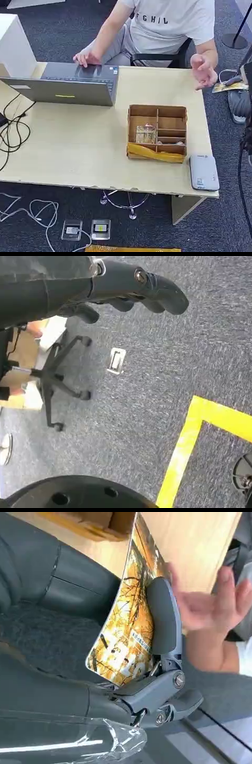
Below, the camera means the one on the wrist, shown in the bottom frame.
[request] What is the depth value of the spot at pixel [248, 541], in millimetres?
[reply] 852 mm
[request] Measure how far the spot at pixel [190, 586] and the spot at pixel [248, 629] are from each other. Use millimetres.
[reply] 269 mm
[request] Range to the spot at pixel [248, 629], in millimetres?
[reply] 704 mm
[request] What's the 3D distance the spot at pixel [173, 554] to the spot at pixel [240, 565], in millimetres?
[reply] 428 mm
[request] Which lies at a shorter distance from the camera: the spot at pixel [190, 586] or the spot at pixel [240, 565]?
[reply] the spot at pixel [190, 586]
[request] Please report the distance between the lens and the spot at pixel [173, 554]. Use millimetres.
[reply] 540 mm
